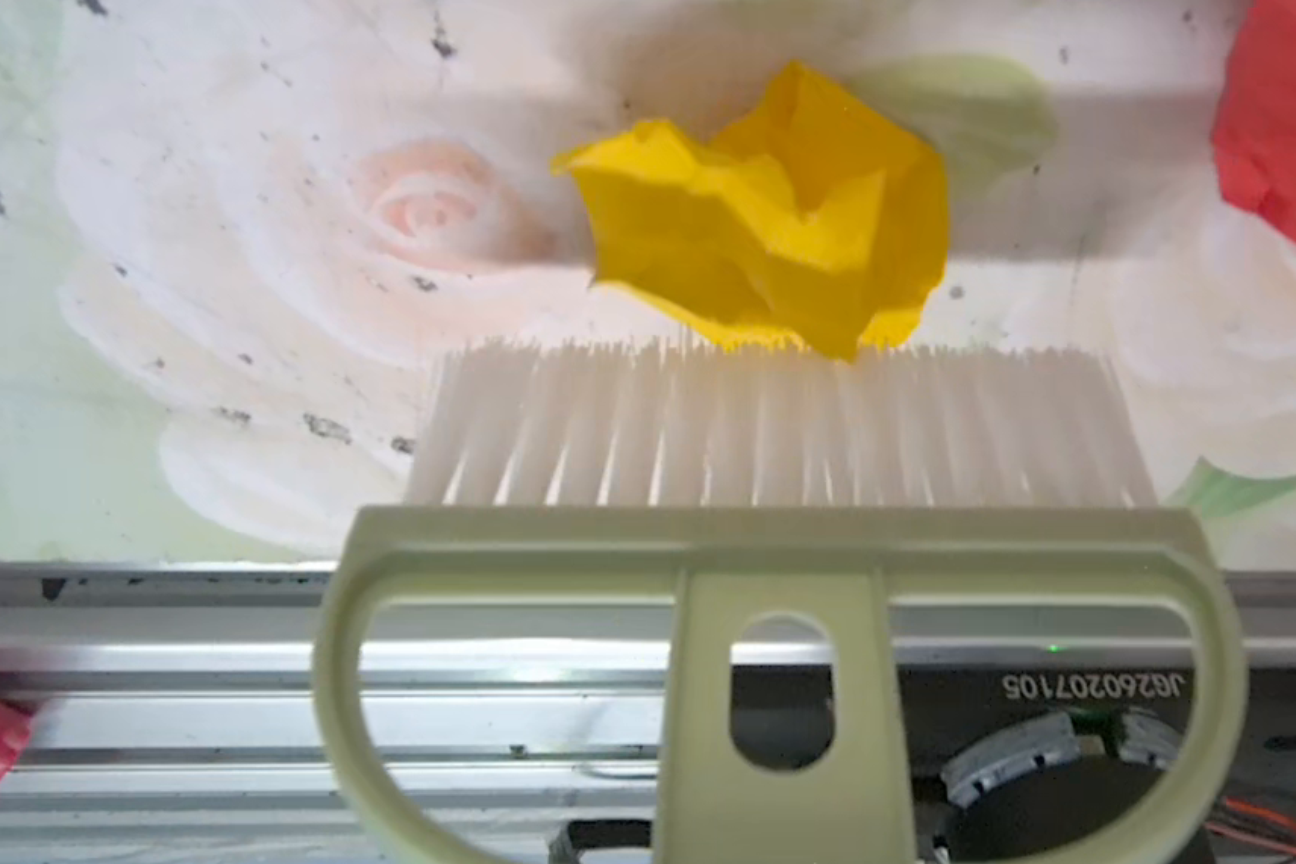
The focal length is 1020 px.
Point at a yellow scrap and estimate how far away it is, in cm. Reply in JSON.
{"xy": [772, 211], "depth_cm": 14.1}
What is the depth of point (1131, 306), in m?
0.18
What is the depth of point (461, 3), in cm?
14.4
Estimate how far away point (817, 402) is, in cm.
14.7
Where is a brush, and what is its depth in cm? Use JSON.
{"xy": [779, 461], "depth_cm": 13.8}
